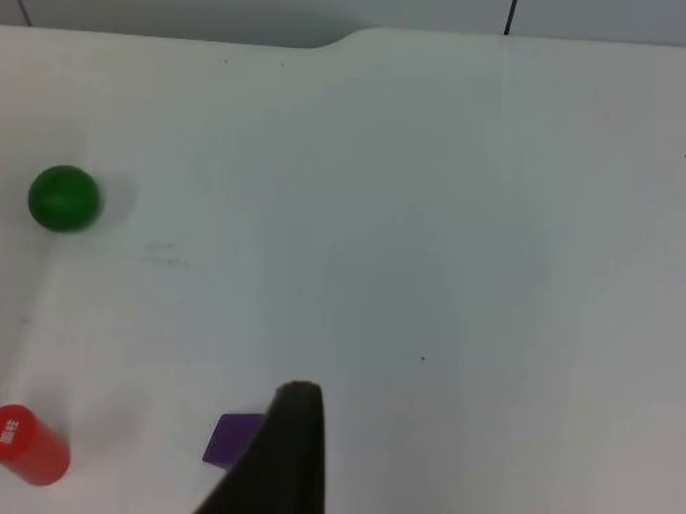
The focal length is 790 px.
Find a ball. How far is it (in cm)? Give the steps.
Pixel: (63, 199)
Endpoints: (64, 165), (64, 232)
Size in the image = 232 - 165 = 67 px
Physical size: about 4.4 cm
Depth = focal length * physical size / size in the image = 790 * 4.4 / 67 = 51.9 cm
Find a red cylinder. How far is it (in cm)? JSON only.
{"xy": [22, 444], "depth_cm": 40.5}
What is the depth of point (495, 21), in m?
0.64
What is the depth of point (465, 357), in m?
0.50
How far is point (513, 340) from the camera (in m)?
0.51
